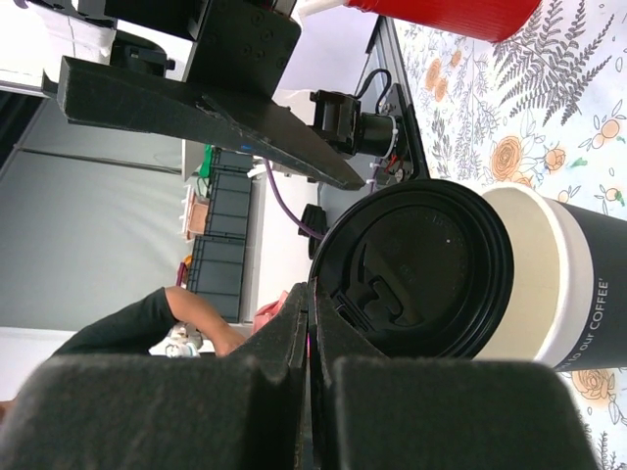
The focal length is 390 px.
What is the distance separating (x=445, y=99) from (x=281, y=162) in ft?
1.21

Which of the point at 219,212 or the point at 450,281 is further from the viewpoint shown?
the point at 219,212

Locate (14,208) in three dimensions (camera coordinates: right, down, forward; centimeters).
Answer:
(-225.5, -23.5, 286.3)

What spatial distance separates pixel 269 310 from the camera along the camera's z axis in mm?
1241

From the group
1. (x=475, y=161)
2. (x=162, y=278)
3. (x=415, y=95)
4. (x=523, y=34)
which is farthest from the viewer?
(x=162, y=278)

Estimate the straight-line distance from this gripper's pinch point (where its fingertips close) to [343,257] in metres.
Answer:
0.02

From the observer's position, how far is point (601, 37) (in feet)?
0.84

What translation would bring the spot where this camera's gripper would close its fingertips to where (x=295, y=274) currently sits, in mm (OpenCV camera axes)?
(-125, 222, 2482)

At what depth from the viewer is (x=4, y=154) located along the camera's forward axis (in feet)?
9.95

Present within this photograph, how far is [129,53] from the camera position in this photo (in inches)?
17.47

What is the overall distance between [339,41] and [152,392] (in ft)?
2.83

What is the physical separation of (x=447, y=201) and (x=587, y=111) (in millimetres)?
187

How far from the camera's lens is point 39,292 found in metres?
2.60

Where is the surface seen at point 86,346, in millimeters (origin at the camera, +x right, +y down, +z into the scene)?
(-653, 307, 1096)

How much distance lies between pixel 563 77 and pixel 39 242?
10.867 ft

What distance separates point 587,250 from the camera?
0.474 ft

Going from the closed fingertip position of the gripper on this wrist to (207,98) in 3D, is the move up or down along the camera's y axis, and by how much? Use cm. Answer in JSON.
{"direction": "up", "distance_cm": 7.9}

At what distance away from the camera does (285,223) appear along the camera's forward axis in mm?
2817

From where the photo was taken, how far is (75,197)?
117.86 inches

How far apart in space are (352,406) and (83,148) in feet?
12.59

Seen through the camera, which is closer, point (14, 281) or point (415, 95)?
point (415, 95)

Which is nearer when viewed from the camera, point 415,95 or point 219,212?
point 415,95

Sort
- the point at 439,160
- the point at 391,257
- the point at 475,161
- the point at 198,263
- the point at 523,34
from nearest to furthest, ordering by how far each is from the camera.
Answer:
the point at 391,257 → the point at 523,34 → the point at 475,161 → the point at 439,160 → the point at 198,263

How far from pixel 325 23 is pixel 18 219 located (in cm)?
305.0

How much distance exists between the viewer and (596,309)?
0.14 m

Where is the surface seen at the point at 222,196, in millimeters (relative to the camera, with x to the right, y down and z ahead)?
(-679, -321, 2874)

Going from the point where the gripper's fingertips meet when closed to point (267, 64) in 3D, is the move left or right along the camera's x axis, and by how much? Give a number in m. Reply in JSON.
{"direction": "left", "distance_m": 0.021}
